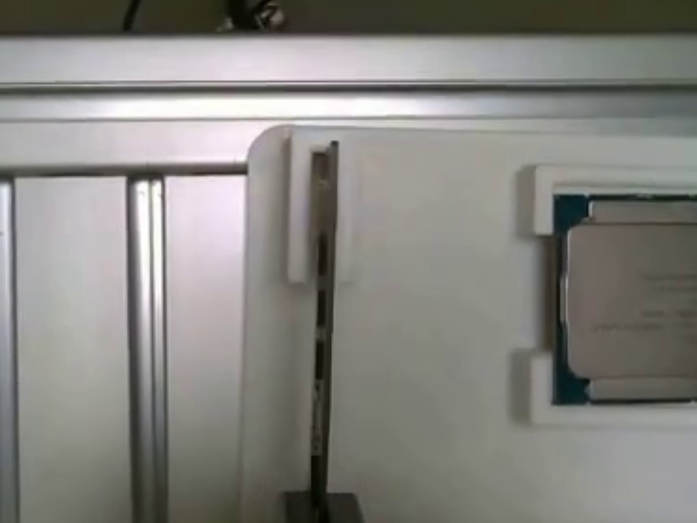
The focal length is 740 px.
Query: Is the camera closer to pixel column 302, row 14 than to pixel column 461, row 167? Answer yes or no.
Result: No.
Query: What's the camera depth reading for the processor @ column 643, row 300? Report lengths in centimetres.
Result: Roughly 18.9 cm.
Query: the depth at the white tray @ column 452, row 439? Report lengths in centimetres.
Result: Roughly 19.6 cm.
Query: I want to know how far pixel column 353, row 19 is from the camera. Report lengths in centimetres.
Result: Roughly 105.1 cm.
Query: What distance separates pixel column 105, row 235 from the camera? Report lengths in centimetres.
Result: Roughly 19.1 cm.
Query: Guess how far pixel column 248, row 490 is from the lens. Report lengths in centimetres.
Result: Roughly 19.3 cm.
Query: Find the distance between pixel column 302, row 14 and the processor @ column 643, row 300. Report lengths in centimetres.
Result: Roughly 93.6 cm.
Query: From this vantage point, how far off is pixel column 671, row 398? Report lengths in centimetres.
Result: Roughly 19.2 cm.
